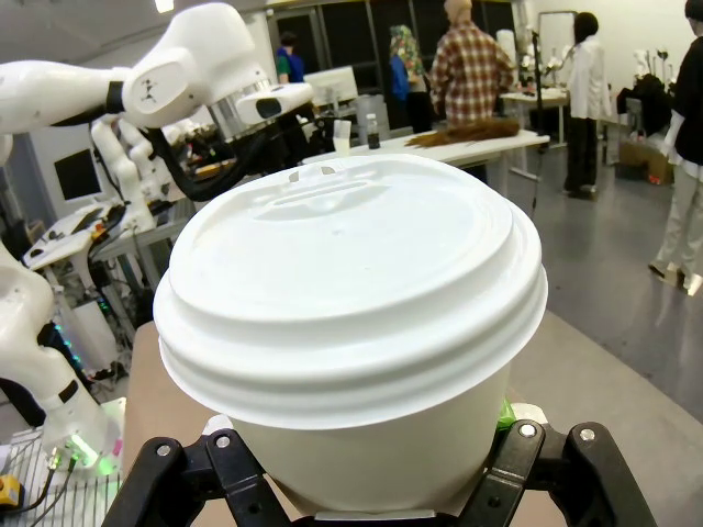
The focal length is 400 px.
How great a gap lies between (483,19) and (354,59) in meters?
2.290

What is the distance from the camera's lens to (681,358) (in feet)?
4.775

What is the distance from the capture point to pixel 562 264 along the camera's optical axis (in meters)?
2.397

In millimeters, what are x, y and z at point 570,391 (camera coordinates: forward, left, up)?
(1484, -936, -503)

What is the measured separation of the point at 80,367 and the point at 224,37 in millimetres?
2312

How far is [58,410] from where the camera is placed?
0.612 m

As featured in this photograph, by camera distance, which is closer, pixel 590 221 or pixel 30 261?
pixel 30 261

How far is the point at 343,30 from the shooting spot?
5784 mm

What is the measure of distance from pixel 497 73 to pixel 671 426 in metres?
2.234

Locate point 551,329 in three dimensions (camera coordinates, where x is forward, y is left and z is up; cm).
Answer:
(184.7, -101.6, -28.6)

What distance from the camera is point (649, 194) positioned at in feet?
10.273

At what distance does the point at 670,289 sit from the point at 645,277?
0.201 m

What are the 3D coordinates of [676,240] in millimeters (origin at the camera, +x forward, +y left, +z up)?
(1910, -2028, 204)

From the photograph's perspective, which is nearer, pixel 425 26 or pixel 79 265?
pixel 79 265

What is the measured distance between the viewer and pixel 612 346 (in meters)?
1.674

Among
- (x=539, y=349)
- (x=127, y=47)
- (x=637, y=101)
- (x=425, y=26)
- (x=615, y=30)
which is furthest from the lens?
(x=425, y=26)

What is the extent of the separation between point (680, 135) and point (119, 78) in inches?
97.94

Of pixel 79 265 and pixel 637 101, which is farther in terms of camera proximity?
pixel 637 101

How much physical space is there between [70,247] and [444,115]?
2.447 m

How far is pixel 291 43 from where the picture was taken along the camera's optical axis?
389.3cm

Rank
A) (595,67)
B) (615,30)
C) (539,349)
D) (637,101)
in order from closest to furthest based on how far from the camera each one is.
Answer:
(539,349) < (595,67) < (637,101) < (615,30)

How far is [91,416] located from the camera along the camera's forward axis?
68.1 cm

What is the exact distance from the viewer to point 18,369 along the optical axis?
20.90 inches
